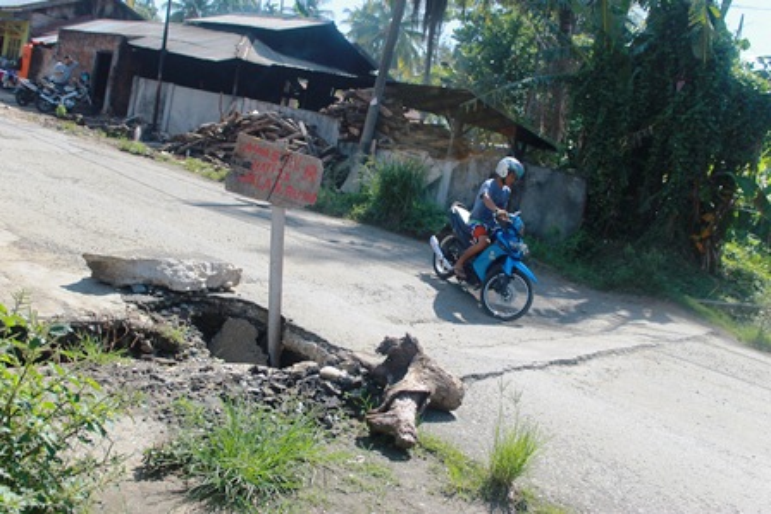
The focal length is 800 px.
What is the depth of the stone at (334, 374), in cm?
506.6
